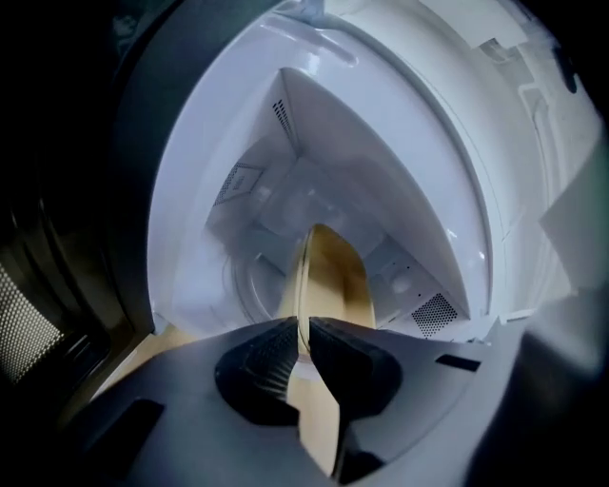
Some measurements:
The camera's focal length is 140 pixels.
The camera sees point (329,219) at a depth of 307 mm.
The estimated depth of point (329,206) from the camera is 296 mm.
From the viewpoint of this photo, point (341,328) is 79 mm away.
Of point (327,338) and point (315,299), nearest the camera position is point (327,338).
